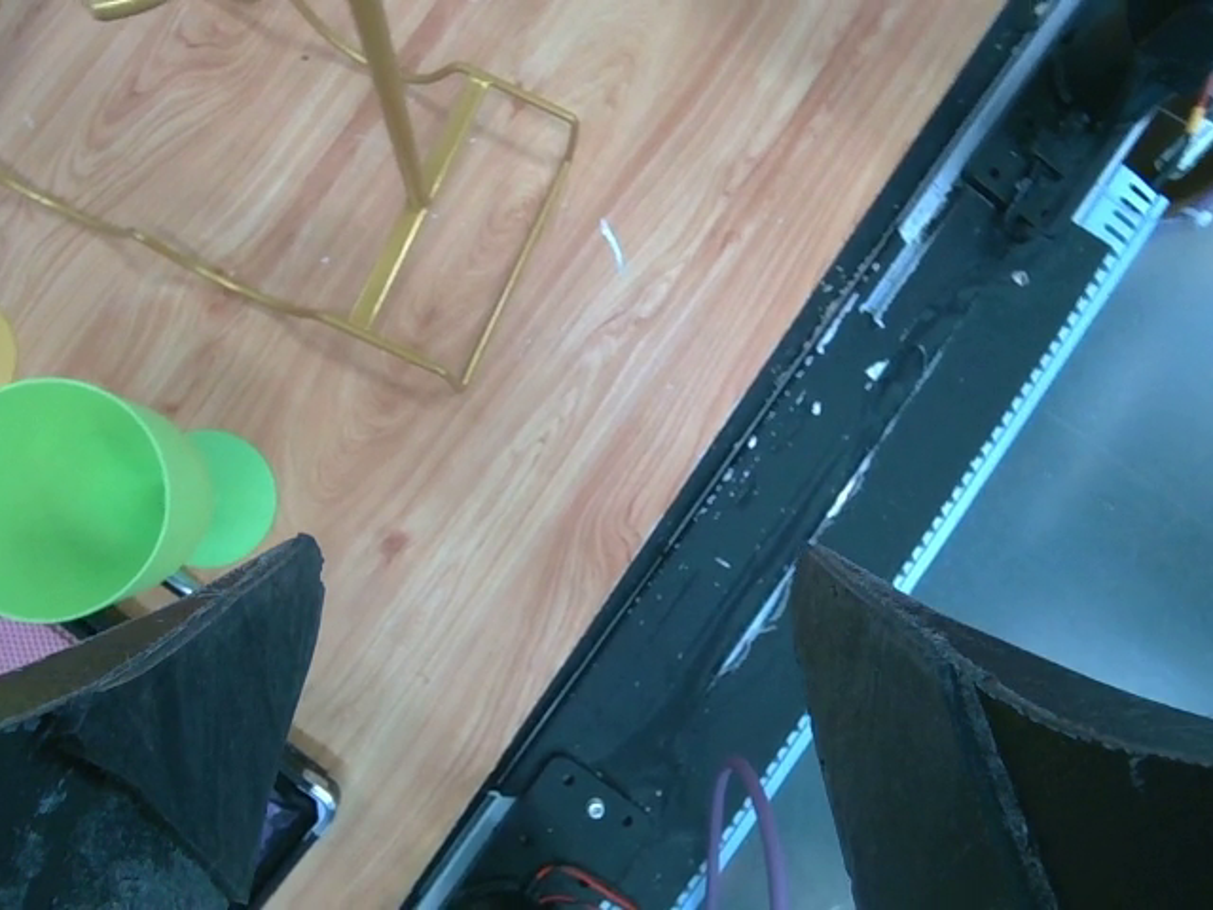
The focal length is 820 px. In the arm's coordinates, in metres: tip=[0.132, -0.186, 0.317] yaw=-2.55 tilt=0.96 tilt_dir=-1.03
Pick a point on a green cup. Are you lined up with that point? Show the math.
Green cup: at (69, 488)
Where the gripper would land, going straight down: (513, 533)
Offset right in the picture ≈ -0.189 m
Offset up in the picture ≈ 0.018 m
Picture right, in the arm's axes = (cos(yaw), sin(yaw)) = (cos(-2.55), sin(-2.55)) = (-0.830, -0.558)
Picture up, in the arm's axes = (-sin(yaw), cos(yaw)) = (0.558, -0.830)
Move = offset right × picture right + offset up × picture up = -0.189 × (-0.830, -0.558) + 0.018 × (0.558, -0.830) = (0.167, 0.091) m
Goal = tip + move = (0.132, -0.186) + (0.167, 0.091) = (0.299, -0.095) m
Length of the move = √(0.167² + 0.091²) = 0.190 m
Lined up (within 0.02 m)? 0.190 ≥ 0.02, so no
